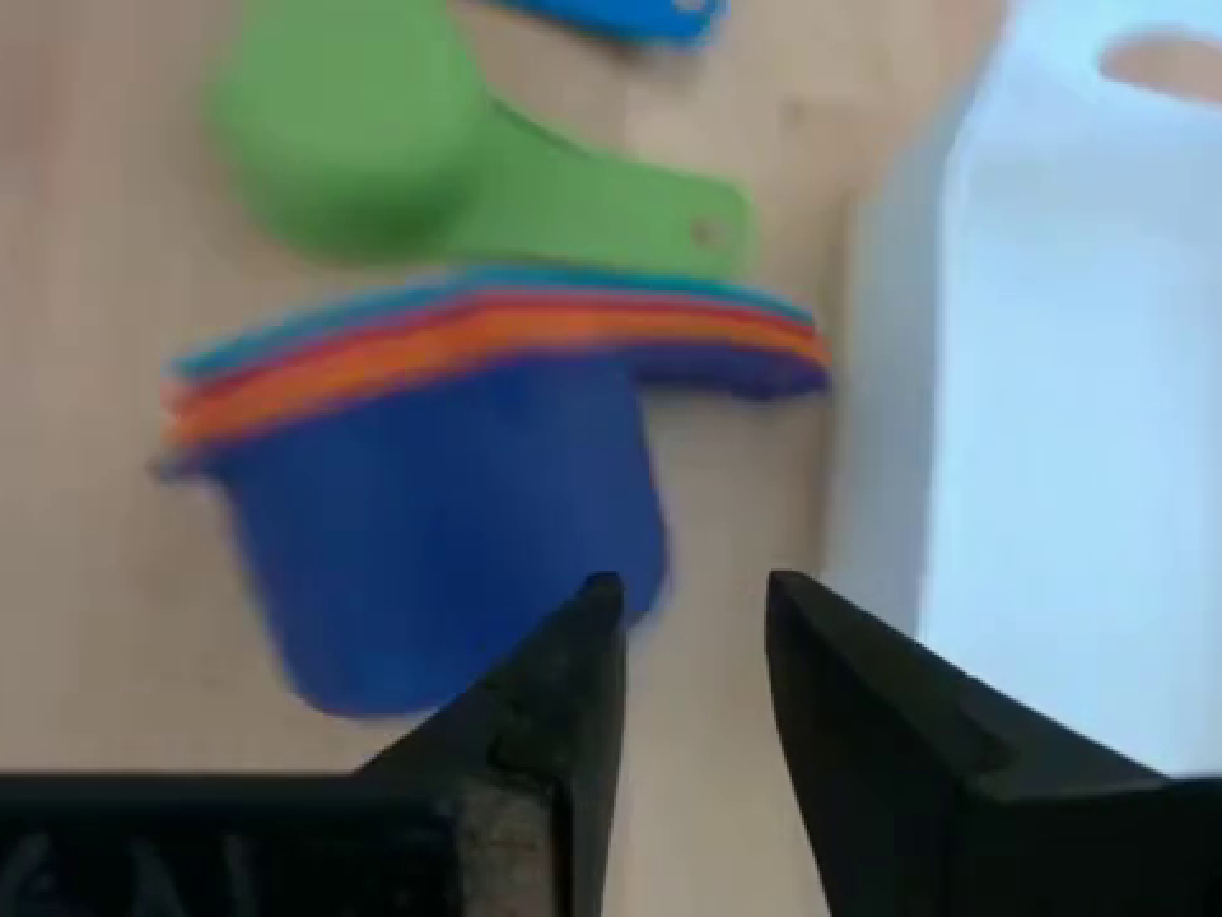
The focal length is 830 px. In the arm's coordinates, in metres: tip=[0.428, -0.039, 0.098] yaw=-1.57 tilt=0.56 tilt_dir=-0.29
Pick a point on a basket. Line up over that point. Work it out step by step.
Basket: at (1172, 383)
Spot straight below the gripper: (582, 610)
Gap right in the picture ≈ 0.178 m
Gap up in the picture ≈ 0.068 m
Picture right, in the arm's axes = (cos(yaw), sin(yaw)) = (cos(-1.57), sin(-1.57)) = (0.001, -1.000)
Picture up, in the arm's axes = (-sin(yaw), cos(yaw)) = (1.000, 0.001)
Move = gap right * picture right + gap up * picture up = 0.178 * (0.001, -1.000) + 0.068 * (1.000, 0.001) = (0.068, -0.178) m
New position = tip + move = (0.428, -0.039) + (0.068, -0.178) = (0.496, -0.217) m
Length of the move = sqrt(0.068^2 + (-0.178)^2) = 0.191 m
Lined up to begin with (within 0.02 m)? 0.191 >= 0.02, so no
